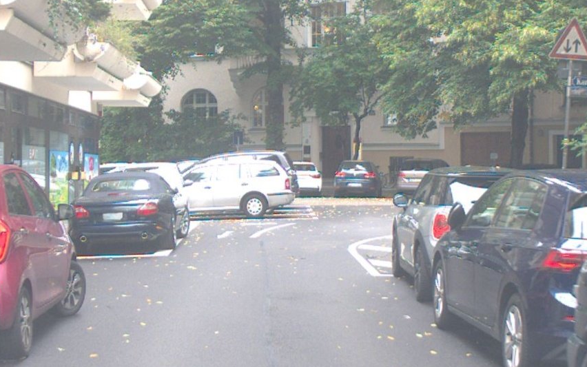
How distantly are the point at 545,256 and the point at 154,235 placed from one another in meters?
11.6

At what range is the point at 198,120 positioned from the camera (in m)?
51.6

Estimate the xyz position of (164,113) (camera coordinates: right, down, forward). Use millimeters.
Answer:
(-7037, -3635, 60560)

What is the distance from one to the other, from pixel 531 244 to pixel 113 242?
11429 mm

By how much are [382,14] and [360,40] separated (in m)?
1.74

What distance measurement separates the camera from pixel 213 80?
194 ft

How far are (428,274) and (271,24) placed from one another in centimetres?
3854

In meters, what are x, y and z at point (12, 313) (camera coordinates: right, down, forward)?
(-2.09, 0.92, 8.27)

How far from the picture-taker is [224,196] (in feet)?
93.7

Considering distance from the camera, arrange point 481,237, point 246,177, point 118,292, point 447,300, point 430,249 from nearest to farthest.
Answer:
point 481,237 → point 447,300 → point 430,249 → point 118,292 → point 246,177

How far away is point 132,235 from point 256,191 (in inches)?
429

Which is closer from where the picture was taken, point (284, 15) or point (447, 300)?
point (447, 300)

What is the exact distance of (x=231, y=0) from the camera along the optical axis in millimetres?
42967

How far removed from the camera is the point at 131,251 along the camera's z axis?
61.5 ft

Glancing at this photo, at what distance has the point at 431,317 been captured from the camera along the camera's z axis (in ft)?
35.4

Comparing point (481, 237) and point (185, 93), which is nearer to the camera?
point (481, 237)

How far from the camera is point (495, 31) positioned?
39576mm

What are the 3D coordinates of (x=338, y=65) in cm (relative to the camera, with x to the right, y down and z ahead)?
(183, -453, 4490)

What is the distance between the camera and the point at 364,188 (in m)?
43.8

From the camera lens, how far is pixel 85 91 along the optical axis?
1160 inches

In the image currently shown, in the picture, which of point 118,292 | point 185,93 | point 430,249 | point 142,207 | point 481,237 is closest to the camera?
point 481,237

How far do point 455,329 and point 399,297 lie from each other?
2228 mm

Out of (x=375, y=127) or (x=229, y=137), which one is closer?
(x=229, y=137)
